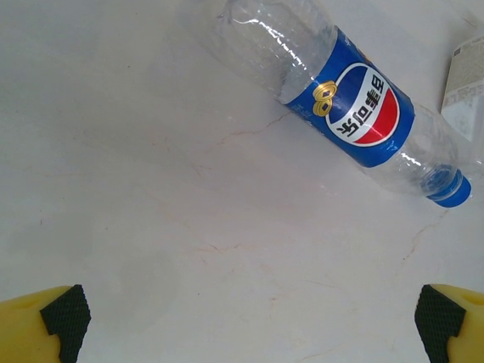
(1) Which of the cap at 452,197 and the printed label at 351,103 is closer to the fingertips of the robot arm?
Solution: printed label
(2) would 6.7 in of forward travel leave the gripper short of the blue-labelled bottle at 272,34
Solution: No
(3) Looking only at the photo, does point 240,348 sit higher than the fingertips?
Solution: No
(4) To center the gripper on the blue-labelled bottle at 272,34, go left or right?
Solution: right
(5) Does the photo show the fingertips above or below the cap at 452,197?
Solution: Below
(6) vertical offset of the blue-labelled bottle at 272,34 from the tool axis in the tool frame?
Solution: Up: 2.5 in
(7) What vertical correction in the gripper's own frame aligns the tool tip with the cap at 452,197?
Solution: Down: 2.1 in
